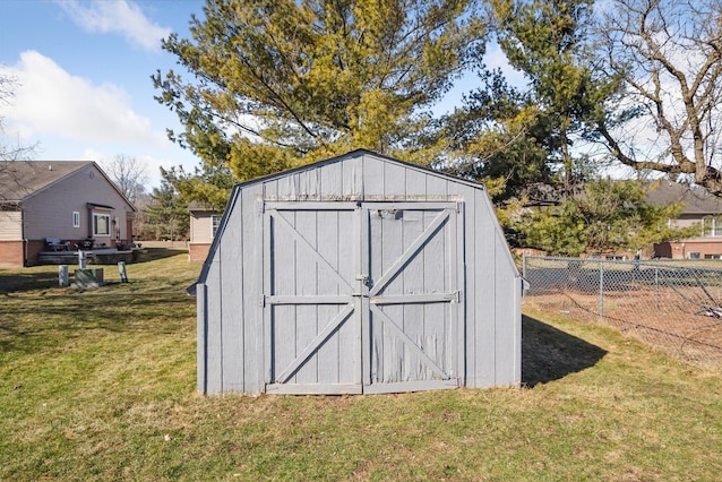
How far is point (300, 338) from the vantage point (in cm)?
495

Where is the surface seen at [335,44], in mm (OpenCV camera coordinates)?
(-586, -4525, 9390)

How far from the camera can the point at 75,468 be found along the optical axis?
11.4ft

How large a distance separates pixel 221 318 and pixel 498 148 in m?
9.04

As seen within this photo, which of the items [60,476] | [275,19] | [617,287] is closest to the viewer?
[60,476]

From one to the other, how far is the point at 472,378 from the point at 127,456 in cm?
384

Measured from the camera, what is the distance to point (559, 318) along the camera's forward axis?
9.80m

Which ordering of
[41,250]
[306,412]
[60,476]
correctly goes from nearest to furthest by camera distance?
[60,476]
[306,412]
[41,250]

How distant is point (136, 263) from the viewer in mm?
22609

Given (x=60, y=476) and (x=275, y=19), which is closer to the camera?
(x=60, y=476)

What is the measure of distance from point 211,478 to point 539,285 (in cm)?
1304

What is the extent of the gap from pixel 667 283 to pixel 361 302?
14.4 metres

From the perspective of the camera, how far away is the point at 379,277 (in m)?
4.99

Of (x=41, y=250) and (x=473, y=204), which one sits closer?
(x=473, y=204)

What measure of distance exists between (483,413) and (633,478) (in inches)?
57.6

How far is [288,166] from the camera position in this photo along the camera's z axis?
9902 mm

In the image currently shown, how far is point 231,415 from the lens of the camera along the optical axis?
4458 mm

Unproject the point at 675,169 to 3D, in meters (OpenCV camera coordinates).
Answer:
(8.81, -2.01, 11.42)

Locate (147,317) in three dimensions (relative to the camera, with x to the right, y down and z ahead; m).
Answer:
(-4.94, 1.77, 9.42)

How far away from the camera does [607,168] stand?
12135 millimetres

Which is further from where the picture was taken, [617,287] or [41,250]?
[41,250]

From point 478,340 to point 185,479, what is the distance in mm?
3520

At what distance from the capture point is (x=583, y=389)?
5313mm
